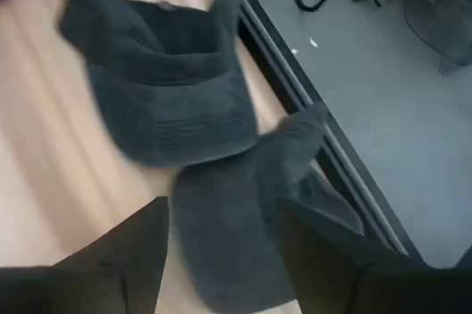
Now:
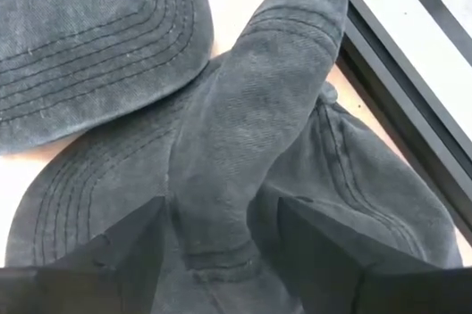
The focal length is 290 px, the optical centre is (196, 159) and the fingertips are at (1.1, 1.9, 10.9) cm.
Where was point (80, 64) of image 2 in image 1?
[215, 129]
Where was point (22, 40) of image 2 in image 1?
[187, 113]
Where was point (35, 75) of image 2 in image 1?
[190, 130]
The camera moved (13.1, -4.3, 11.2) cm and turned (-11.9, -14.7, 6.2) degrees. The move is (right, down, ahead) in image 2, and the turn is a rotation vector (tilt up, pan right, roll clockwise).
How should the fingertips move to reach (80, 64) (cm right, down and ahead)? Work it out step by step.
Same point in image 1: (215, 129)
Lens distortion: small
Corrected for the turn = (215, 129) rotated by (11.9, 14.7, -6.2) degrees = (288, 56)
Disparity in x = 288 - 80 = 208 px
Pixels from centre = 288 - 196 = 92 px
Depth = (focal length * move right - pixels from centre * move ahead) / disparity = (290 * 13.1 - 92 * 11.2) / 208 = (3799 - 1030.4) / 208 = 2768.6 / 208 = 13.3 cm
Right of the camera = (x - centre x) * depth / focal length = (80 - 196) * 13.3 / 290 = -5.3 cm
Down from the camera = (y - centre y) * depth / focal length = (64 - 159) * 13.3 / 290 = -4.4 cm
From the fingertips = (right, down, depth) - fingertips = (-5.3, -4.4, 13.3) - (1.1, 1.9, 10.9) = (-6.4, -6.3, 2.4) cm
Would closing now pinch that exact spot? no
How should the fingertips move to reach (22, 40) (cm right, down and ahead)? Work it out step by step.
Same point in image 1: (187, 113)
Lens distortion: small
Corrected for the turn = (187, 113) rotated by (11.9, 14.7, -6.2) degrees = (255, 43)
Disparity in x = 255 - 22 = 233 px
Pixels from centre = 255 - 196 = 59 px
Depth = (focal length * move right - pixels from centre * move ahead) / disparity = (290 * 13.1 - 59 * 11.2) / 233 = (3799 - 660.8) / 233 = 3138.2 / 233 = 13.5 cm
Right of the camera = (x - centre x) * depth / focal length = (22 - 196) * 13.5 / 290 = -8.1 cm
Down from the camera = (y - centre y) * depth / focal length = (40 - 159) * 13.5 / 290 = -5.5 cm
From the fingertips = (right, down, depth) - fingertips = (-8.1, -5.5, 13.5) - (1.1, 1.9, 10.9) = (-9.2, -7.4, 2.6) cm
Would closing now pinch that exact spot? no
